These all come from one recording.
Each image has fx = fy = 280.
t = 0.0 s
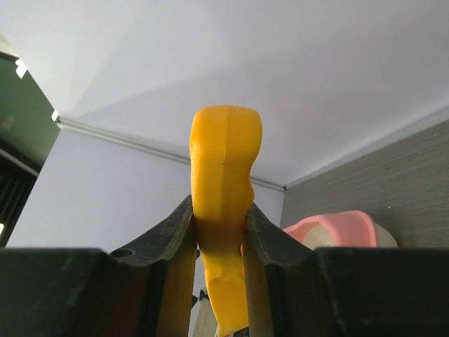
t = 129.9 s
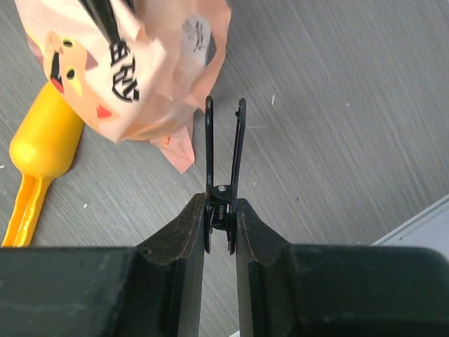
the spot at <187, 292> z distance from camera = 0.064 metres.
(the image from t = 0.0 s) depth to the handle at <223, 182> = 0.092 metres.
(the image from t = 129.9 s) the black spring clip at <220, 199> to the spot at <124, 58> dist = 0.107 metres.
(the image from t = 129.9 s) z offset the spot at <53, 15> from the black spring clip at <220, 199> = 0.055 metres.
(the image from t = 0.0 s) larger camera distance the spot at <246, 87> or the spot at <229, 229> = The spot at <246, 87>.
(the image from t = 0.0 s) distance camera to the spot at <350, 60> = 0.476 metres.
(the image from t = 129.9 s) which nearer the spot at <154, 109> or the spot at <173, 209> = The spot at <154, 109>.
